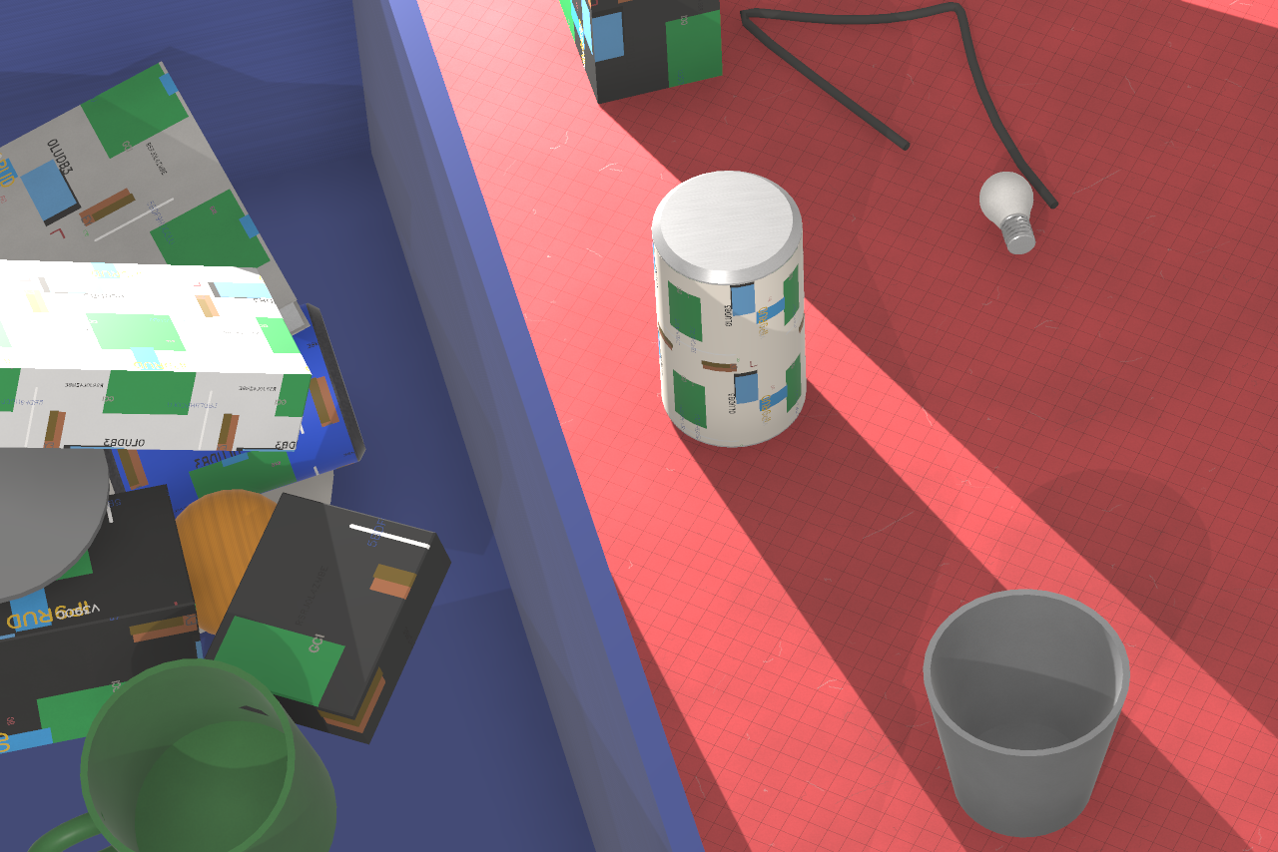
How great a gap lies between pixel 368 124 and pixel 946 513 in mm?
345

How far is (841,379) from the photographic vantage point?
2.24 metres

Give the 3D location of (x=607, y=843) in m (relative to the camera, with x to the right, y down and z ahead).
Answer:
(-0.013, 0.173, 2.030)

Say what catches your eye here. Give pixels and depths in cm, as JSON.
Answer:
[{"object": "bulb", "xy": [1009, 209], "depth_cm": 227.6}]

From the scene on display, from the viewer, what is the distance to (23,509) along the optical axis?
6.634ft

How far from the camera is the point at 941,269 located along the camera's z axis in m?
2.28

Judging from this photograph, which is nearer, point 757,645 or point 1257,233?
point 757,645

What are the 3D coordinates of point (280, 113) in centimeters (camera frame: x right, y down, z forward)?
(-16.9, -14.7, 230.0)

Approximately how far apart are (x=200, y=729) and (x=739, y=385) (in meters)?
0.31

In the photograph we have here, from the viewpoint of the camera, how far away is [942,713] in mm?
2027

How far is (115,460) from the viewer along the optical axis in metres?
2.13

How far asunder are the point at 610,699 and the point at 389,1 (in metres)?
0.36

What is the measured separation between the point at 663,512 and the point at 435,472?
0.11 m

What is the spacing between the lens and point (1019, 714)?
2.11m

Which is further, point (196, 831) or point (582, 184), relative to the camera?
point (582, 184)

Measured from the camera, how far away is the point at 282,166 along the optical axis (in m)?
2.33

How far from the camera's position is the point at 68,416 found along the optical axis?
1.99m

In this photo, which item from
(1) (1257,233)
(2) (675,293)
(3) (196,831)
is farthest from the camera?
(1) (1257,233)
